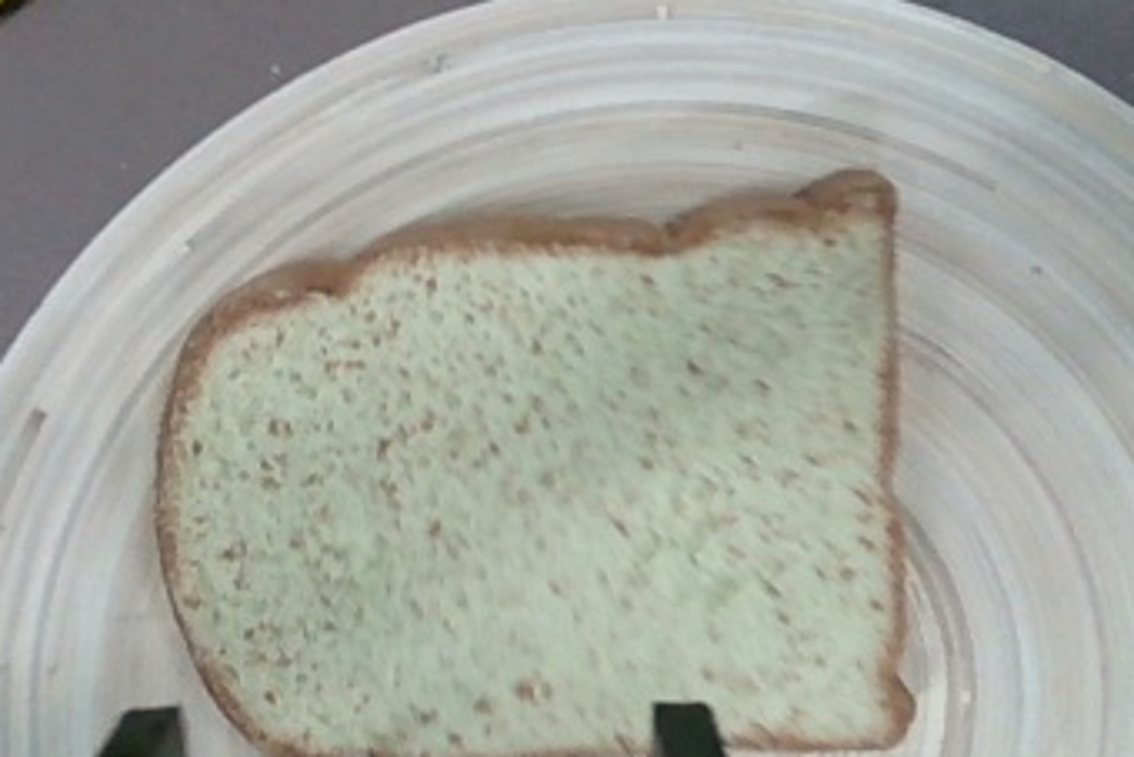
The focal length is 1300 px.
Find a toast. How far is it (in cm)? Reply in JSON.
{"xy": [545, 525], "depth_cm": 25.7}
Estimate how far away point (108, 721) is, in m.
0.272
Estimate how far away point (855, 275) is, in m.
0.248
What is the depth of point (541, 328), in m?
0.251
